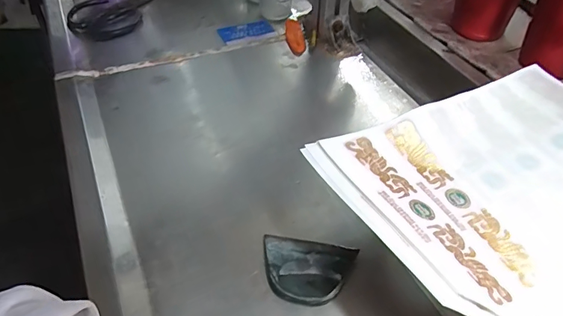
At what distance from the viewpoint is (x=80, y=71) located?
1.847 feet

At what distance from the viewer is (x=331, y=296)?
35.6 centimetres

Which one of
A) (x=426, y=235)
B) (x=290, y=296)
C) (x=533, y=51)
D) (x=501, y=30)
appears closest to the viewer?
(x=426, y=235)

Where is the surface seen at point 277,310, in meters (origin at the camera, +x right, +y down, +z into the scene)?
(-0.003, 0.124, 0.350)

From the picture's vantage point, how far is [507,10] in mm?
604

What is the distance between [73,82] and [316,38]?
352 millimetres

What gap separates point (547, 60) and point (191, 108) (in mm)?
457

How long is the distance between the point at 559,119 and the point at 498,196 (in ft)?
0.43

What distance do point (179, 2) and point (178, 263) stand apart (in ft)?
1.68

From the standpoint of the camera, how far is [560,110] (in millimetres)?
449

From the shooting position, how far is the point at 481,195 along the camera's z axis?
0.38 m

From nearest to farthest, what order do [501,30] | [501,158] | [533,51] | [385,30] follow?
[501,158]
[533,51]
[501,30]
[385,30]

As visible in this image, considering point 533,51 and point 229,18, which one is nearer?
point 533,51

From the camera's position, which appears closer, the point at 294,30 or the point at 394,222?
the point at 394,222

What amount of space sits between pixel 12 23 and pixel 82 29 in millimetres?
1588

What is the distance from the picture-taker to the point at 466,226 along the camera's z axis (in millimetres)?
351

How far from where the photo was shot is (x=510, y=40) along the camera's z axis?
63.6 cm

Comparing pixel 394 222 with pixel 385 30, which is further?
pixel 385 30

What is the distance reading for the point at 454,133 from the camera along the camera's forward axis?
42.0 centimetres

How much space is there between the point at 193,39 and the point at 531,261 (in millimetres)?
527

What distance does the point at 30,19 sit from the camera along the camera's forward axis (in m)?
1.89

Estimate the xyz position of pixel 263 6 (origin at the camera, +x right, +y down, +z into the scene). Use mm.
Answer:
(-30, -254, 725)

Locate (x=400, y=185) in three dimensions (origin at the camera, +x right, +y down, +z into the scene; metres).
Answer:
(0.100, 0.023, 0.362)
